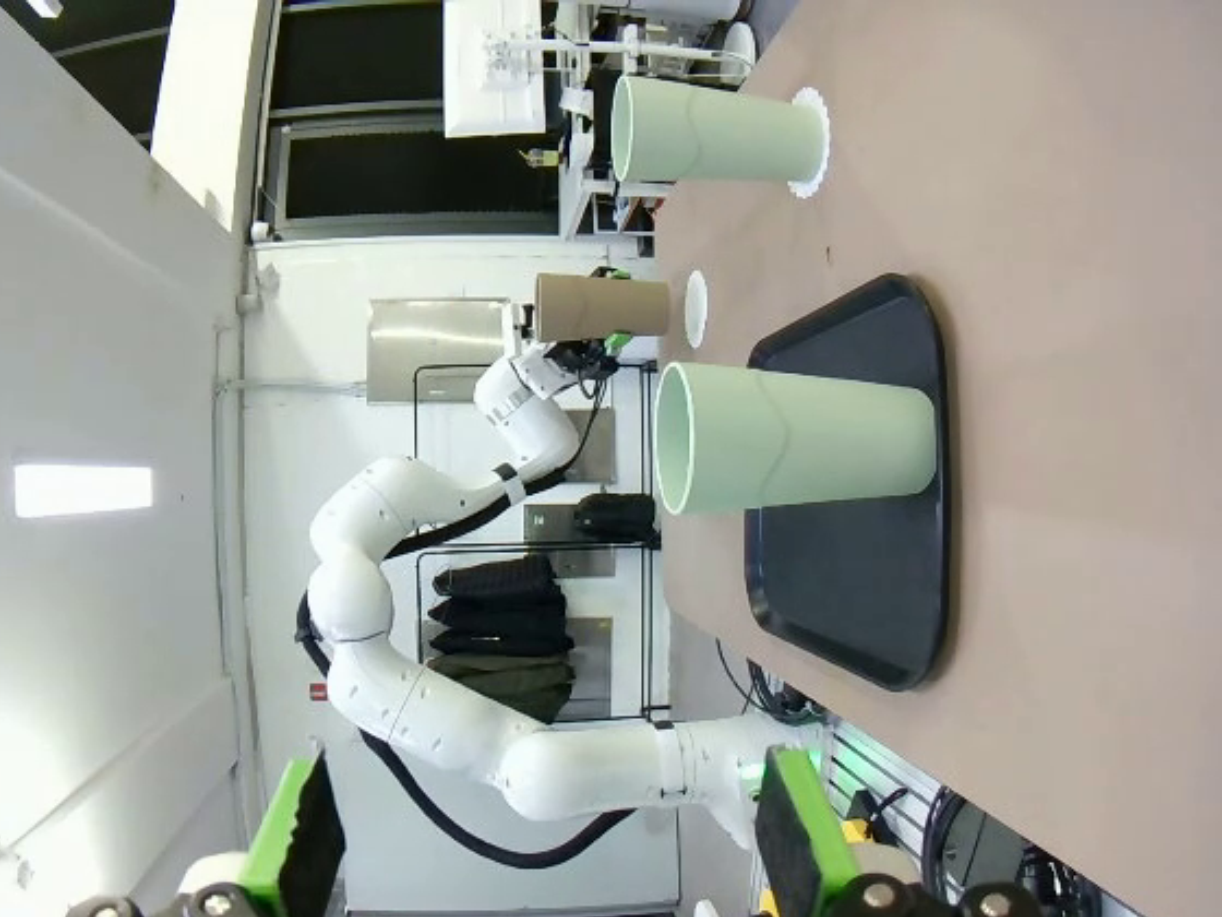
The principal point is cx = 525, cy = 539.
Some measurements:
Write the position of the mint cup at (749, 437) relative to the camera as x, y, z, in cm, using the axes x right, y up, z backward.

(11.5, 5.7, -39.9)

